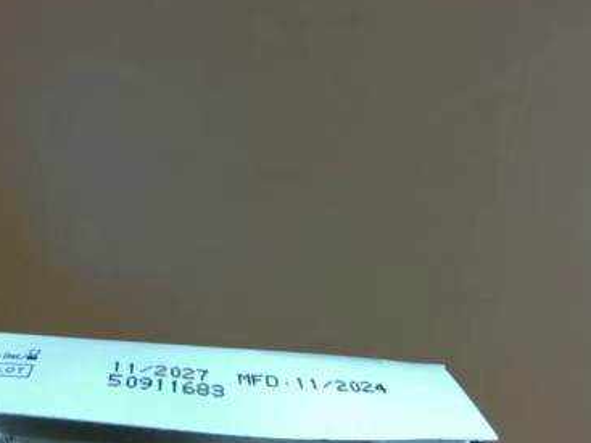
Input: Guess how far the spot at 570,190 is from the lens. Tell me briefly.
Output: Roughly 0.237 m.
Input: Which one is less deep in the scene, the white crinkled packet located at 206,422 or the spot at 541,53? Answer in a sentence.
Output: The white crinkled packet located at 206,422 is in front.
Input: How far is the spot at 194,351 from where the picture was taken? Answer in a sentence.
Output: It's 0.079 m away.
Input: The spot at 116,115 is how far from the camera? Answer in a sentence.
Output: The spot at 116,115 sits about 0.192 m away.
